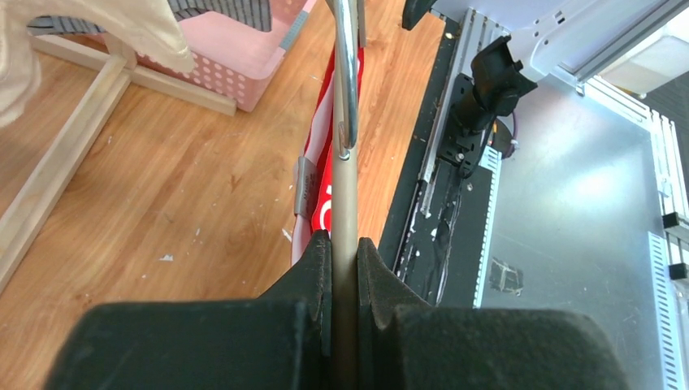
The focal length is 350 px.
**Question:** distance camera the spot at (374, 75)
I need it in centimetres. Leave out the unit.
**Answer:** 58.5

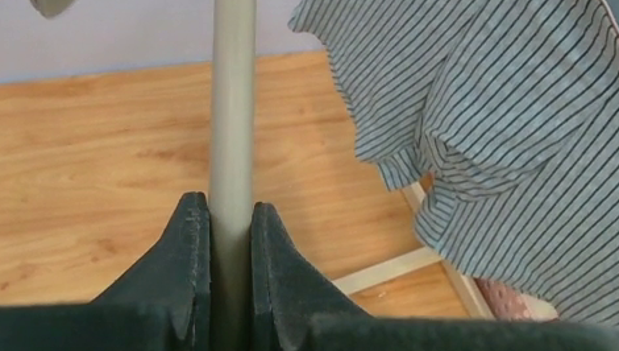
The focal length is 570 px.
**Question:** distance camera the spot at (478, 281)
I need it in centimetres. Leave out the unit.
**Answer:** 66.7

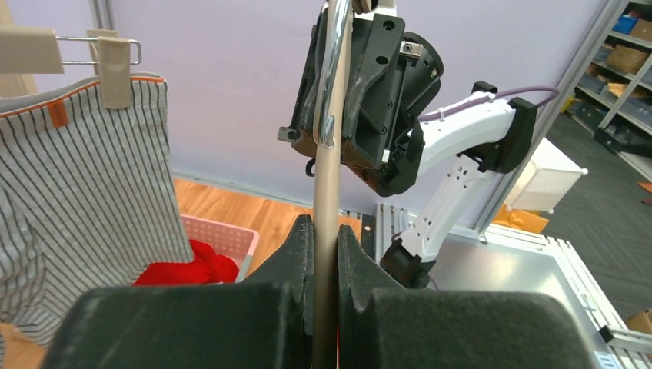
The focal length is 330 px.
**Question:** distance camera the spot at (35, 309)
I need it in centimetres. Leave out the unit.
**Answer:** 29.4

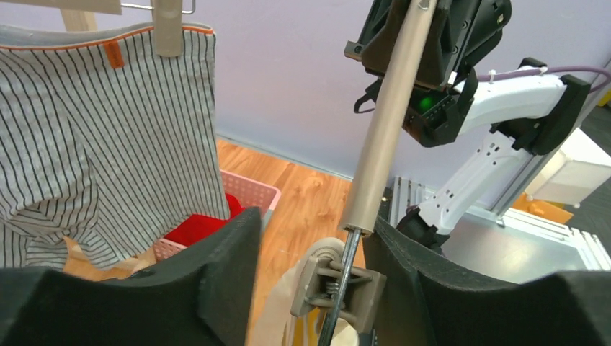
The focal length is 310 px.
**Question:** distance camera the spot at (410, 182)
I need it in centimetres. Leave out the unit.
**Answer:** 91.1

